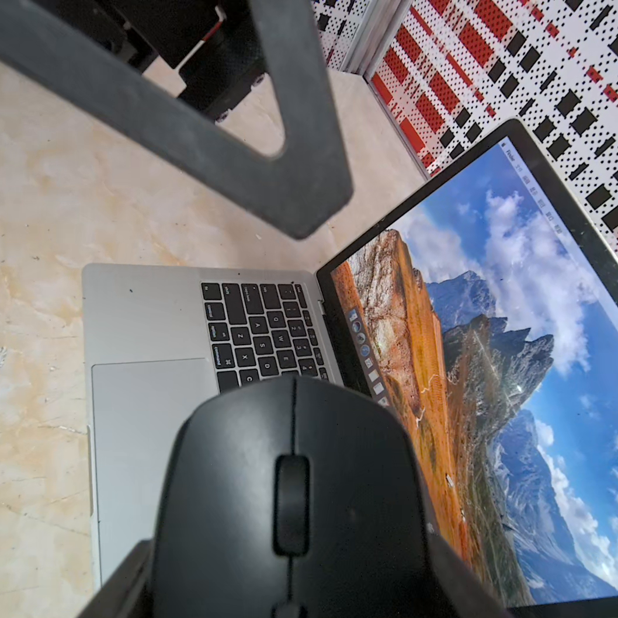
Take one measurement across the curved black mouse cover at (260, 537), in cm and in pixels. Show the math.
True size ≈ 5.2 cm
Edge pixels: (155, 537), (425, 537)
Apparent size = 425 − 155 = 270 px
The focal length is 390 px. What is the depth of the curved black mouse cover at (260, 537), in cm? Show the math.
Depth = focal length × true size ÷ apparent size = 390 × 5.2 ÷ 270 = 7.5 cm
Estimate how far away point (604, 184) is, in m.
0.457
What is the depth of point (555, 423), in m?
0.246
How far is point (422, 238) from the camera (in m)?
0.326
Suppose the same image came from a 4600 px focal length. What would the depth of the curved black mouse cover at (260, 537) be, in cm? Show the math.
Depth = focal length × true size ÷ apparent size = 4600 × 5.2 ÷ 270 = 88.6 cm
